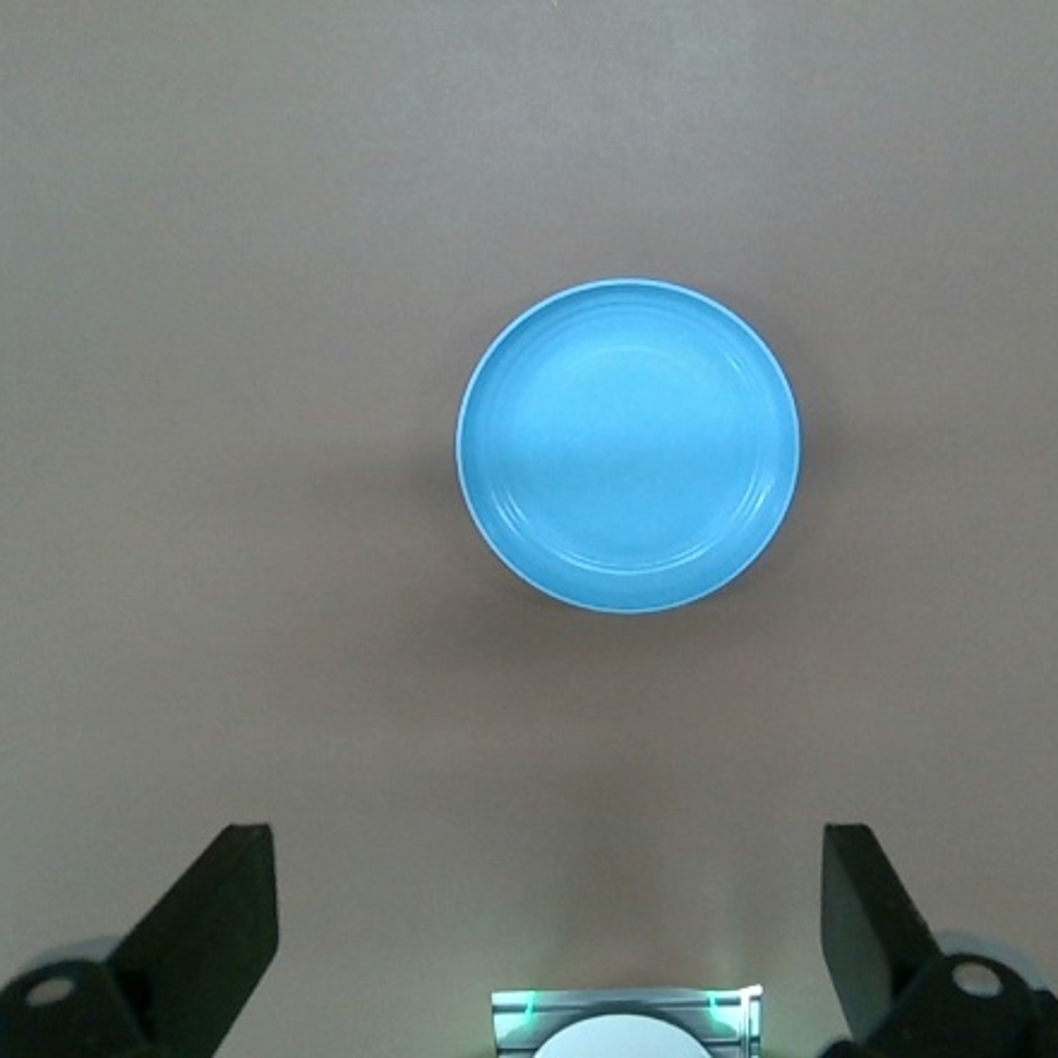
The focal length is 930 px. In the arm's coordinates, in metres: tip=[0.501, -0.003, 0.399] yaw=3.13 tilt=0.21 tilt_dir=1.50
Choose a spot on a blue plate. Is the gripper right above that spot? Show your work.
Blue plate: pixel (627, 421)
Spot straight below the gripper: (599, 399)
Offset right in the picture ≈ 0.015 m
Offset up in the picture ≈ -0.014 m
Picture right, in the arm's axes = (cos(yaw), sin(yaw)) = (cos(3.13), sin(3.13)) = (-1.000, 0.012)
Picture up, in the arm's axes = (-sin(yaw), cos(yaw)) = (-0.012, -1.000)
Move = offset right · picture right + offset up · picture up = 0.015 · (-1.000, 0.012) + (-0.014) · (-0.012, -1.000) = (-0.015, 0.014) m
Goal = tip + move = (0.501, -0.003) + (-0.015, 0.014) = (0.486, 0.011) m
Distance to move = √((-0.015)² + 0.014²) = 0.021 m
Lined up (within 0.02 m)? 0.021 ≥ 0.02, so no
